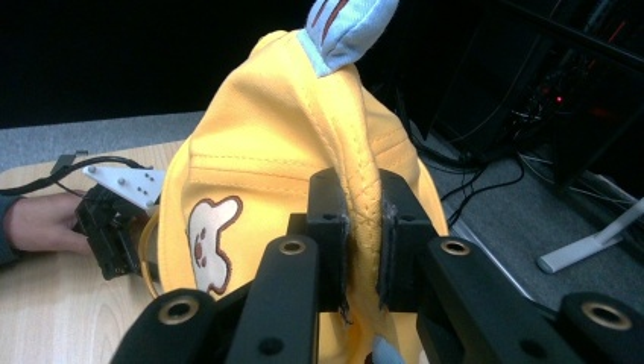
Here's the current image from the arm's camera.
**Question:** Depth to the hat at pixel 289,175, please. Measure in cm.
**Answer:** 12.2

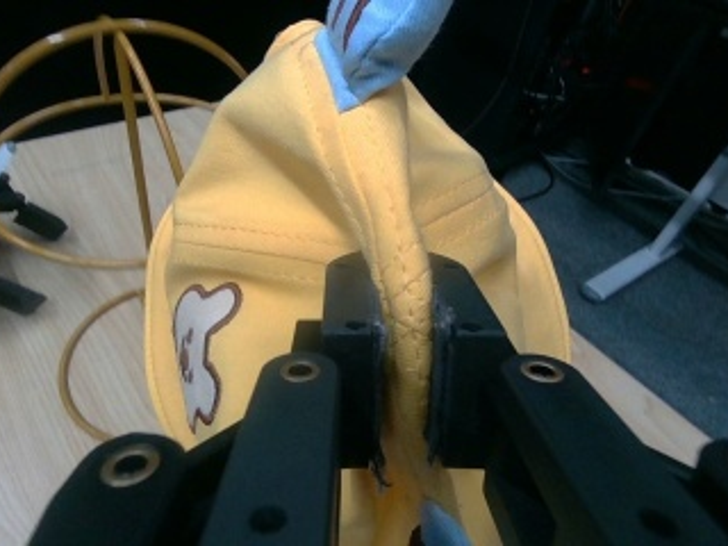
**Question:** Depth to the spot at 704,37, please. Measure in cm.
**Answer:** 126.5

